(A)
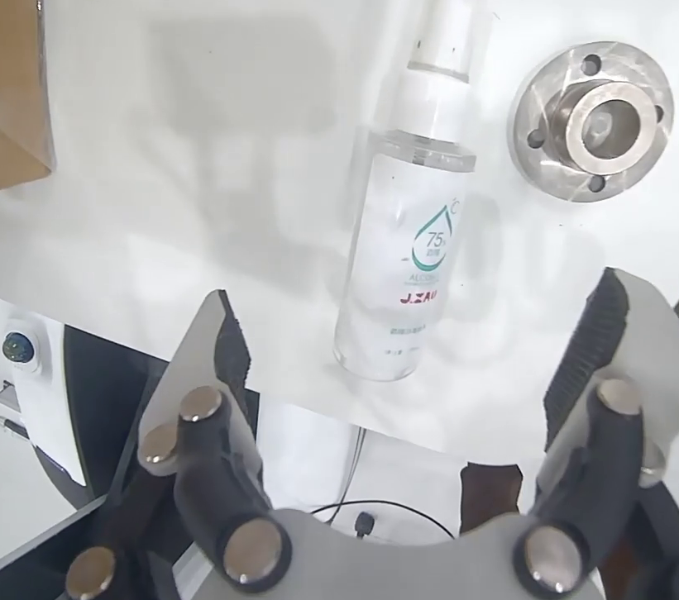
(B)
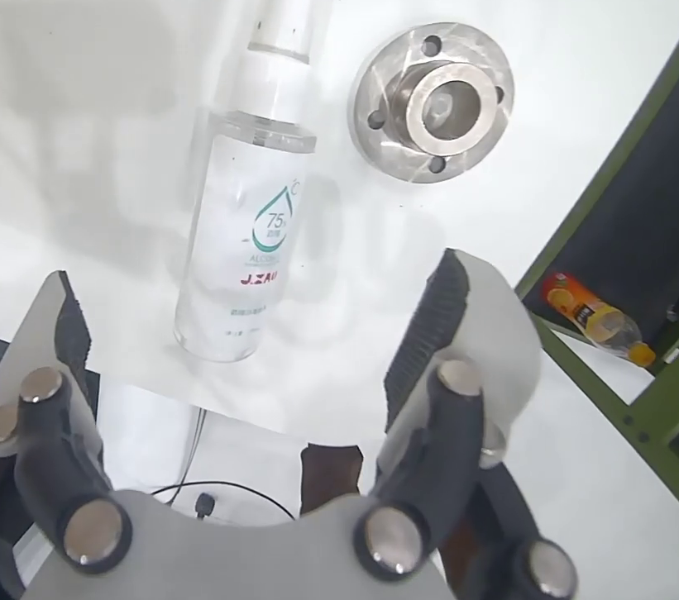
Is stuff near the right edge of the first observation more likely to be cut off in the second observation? no
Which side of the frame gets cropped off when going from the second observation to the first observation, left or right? right
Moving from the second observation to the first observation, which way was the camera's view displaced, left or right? left
